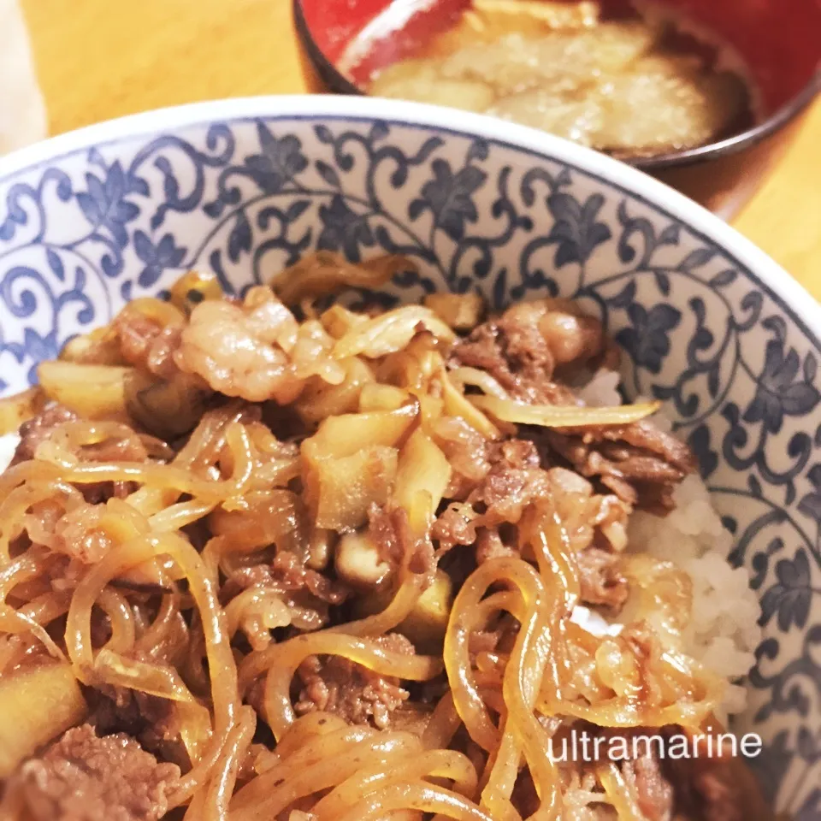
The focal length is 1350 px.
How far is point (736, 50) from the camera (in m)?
0.290
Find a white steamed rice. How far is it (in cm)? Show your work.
Pixel: (702, 564)
Endpoints: (610, 371), (746, 702)
Size in the image = sqrt((746 - 610)^2 + (702 - 371)^2) = 358 px
Actual size ≈ 5.7 cm
Depth = focal length * actual size / size in the image = 1350 * 5.7 / 358 = 21.5 cm
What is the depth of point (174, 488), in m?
0.205
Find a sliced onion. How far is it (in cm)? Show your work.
Pixel: (563, 413)
Endpoints: (467, 398), (653, 413)
Size in the image = sqrt((653 - 467)^2 + (413 - 398)^2) = 187 px
Actual size ≈ 3.0 cm
Depth = focal length * actual size / size in the image = 1350 * 3.0 / 187 = 21.7 cm
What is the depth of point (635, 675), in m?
0.201
